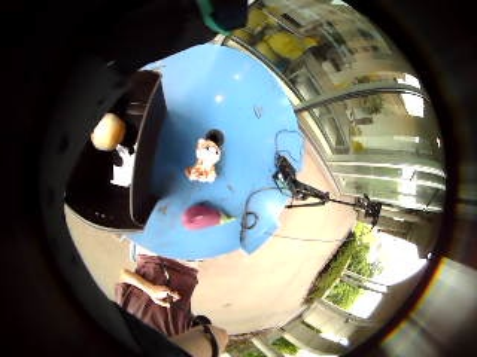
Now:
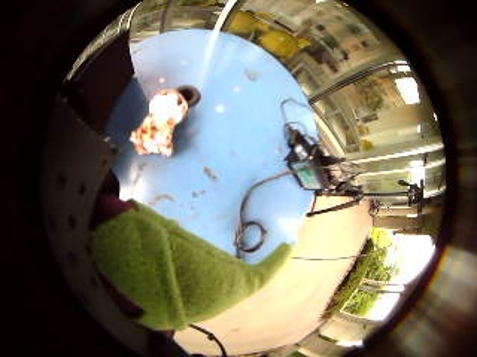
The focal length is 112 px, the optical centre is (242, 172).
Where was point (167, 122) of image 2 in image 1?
[212, 166]
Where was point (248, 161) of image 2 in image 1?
[251, 179]
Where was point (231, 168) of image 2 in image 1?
[241, 184]
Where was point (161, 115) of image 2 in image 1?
[208, 163]
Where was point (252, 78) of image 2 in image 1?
[258, 114]
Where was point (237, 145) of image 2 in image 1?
[245, 169]
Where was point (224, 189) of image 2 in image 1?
[237, 195]
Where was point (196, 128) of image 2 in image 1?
[222, 161]
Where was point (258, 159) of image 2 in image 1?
[257, 177]
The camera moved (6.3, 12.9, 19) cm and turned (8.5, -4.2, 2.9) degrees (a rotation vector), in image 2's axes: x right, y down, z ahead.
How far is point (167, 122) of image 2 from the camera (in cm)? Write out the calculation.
Same point in image 1: (212, 166)
Lens distortion: too large to triangulate
Estimated depth ~ 17.2 cm
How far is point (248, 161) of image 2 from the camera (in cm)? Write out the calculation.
Same point in image 1: (251, 179)
Lens distortion: small
With the camera's turn undone = (251, 179) rotated by (-8.5, 4.2, -2.9) degrees = (260, 195)
Shift in y = 195 - 161 = 34 px
Pixels from centre = 195 - 172 = 23 px
Depth = (focal length * move down - pixels from centre * move ahead) / shift = (112 * 12.9 - 23 * 19) / 34 = (1444.8 - 437) / 34 = 1007.8 / 34 = 29.6 cm
